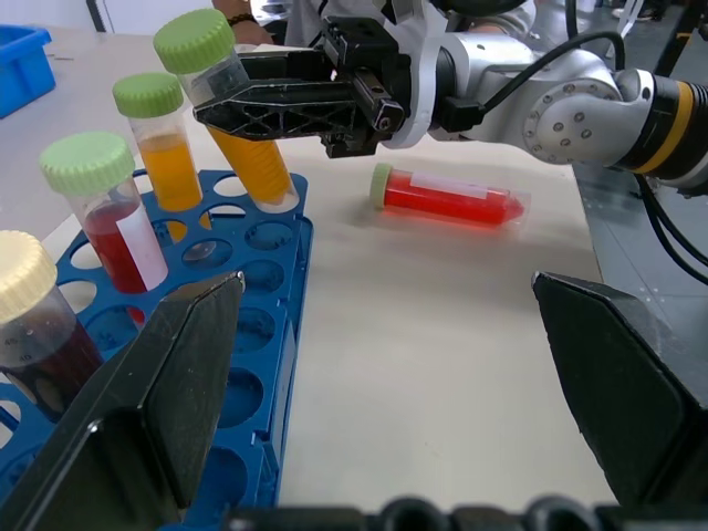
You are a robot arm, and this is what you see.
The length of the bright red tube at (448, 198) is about 113 mm.
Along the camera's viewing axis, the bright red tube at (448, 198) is 319 mm out.
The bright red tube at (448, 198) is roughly 29 mm across.
